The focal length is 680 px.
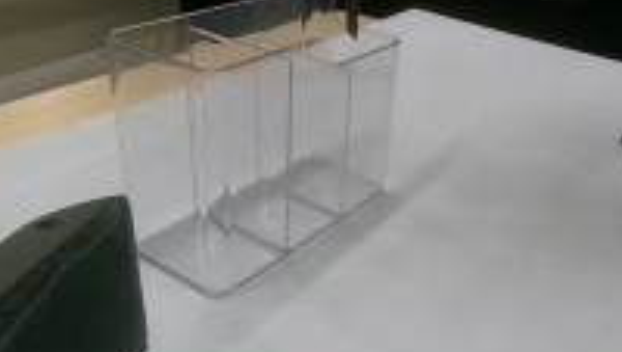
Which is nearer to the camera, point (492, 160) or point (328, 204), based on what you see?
point (328, 204)

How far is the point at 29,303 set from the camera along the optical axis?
7.1cm

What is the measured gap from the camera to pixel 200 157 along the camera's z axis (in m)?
0.263

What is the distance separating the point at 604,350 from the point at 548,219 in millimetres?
101

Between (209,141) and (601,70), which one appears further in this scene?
(601,70)

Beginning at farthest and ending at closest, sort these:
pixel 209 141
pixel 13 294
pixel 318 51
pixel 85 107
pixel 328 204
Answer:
pixel 85 107, pixel 328 204, pixel 318 51, pixel 209 141, pixel 13 294

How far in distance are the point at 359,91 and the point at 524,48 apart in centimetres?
35.0

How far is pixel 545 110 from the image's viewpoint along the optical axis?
48.2 centimetres

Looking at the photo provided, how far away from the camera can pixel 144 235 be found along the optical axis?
1.000 feet

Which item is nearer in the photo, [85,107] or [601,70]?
[85,107]

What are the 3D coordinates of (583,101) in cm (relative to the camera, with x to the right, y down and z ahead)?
(21.1, -5.8, 50.1)

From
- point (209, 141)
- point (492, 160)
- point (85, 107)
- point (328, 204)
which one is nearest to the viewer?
point (209, 141)

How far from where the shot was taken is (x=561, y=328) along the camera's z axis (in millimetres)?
275

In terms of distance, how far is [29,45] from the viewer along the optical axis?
163.1 cm

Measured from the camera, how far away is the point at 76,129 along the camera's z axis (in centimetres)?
42.7

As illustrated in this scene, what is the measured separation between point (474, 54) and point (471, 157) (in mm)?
200

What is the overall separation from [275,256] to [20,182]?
14.9 cm

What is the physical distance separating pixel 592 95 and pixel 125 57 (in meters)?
0.381

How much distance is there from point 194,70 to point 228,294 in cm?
10.1

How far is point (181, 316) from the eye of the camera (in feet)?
0.923

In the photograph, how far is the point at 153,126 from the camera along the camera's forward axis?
0.270m

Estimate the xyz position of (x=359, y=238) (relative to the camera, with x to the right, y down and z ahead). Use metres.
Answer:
(0.025, 0.031, 0.332)

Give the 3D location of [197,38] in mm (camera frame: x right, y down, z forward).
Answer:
(-48, -60, 303)
